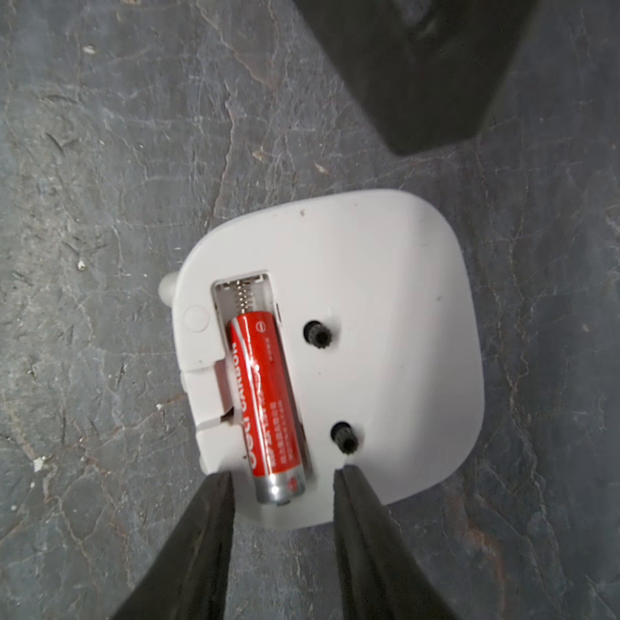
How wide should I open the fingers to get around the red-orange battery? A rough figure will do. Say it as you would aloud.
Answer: fourteen millimetres
